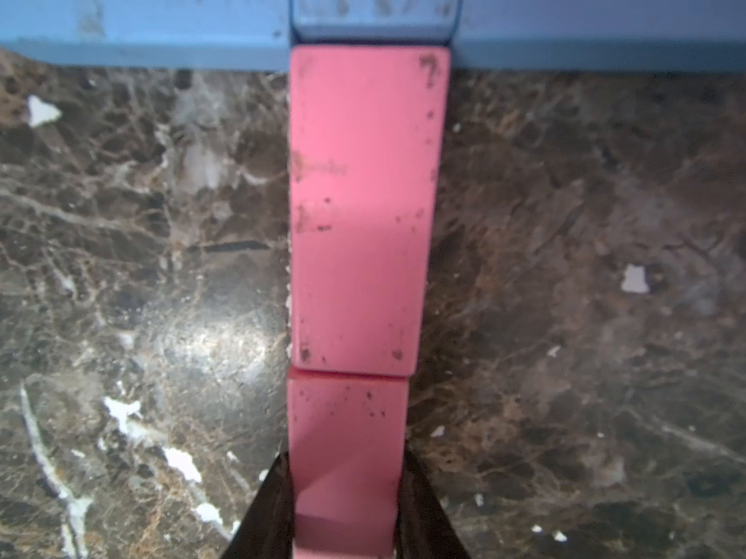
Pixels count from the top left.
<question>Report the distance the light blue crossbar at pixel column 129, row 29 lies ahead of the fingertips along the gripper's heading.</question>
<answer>7 mm ahead.</answer>
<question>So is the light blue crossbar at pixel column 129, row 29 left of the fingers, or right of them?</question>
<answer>Left, that's it.</answer>
